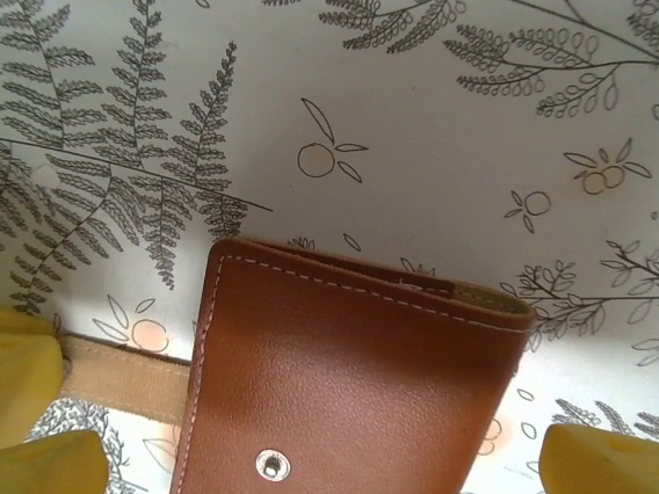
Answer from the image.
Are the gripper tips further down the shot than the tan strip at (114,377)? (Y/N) Y.
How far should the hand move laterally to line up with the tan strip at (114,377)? 2.4 in to the left.
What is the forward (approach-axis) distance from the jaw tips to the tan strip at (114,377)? Around 1.5 in to go.
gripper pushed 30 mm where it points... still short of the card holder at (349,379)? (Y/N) N.
